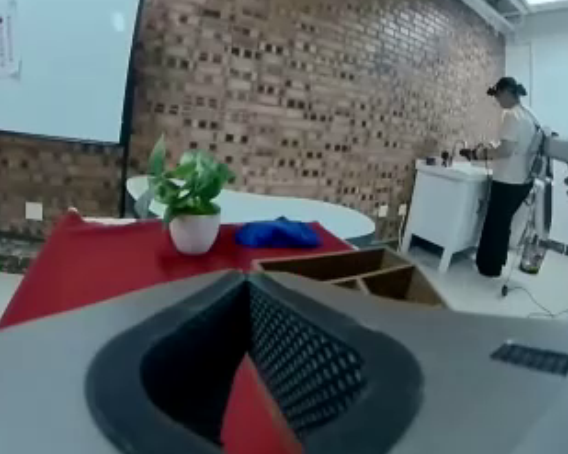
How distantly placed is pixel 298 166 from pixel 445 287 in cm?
153.4

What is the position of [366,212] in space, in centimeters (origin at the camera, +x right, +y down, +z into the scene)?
(68.4, -10.4, 235.0)

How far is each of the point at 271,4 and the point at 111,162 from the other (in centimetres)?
132.6

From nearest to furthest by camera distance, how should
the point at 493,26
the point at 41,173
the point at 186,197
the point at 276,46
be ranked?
1. the point at 186,197
2. the point at 41,173
3. the point at 276,46
4. the point at 493,26

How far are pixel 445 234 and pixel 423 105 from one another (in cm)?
115.0

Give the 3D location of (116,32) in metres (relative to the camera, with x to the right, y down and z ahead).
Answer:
(-0.663, -0.734, 0.785)

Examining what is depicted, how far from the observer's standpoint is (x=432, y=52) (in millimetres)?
2142

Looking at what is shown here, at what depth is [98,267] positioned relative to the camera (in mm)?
406

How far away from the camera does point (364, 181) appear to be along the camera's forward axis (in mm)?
2204

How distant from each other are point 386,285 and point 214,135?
53.75 inches

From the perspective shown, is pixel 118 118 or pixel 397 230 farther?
pixel 397 230

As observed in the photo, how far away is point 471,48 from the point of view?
2.472 meters

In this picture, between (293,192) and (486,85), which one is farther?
(486,85)

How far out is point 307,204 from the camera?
1869 mm

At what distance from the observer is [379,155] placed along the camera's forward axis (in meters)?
2.187

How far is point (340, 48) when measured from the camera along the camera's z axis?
5.403ft

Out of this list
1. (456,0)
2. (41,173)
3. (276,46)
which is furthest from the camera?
(456,0)

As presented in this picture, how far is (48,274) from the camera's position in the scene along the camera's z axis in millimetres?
346

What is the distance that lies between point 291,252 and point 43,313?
17.64 inches

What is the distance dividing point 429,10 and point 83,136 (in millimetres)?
2950

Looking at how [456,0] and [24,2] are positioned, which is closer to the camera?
[24,2]

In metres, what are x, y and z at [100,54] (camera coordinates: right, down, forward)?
(-0.724, -0.636, 0.794)

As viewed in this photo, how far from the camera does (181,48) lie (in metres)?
1.178
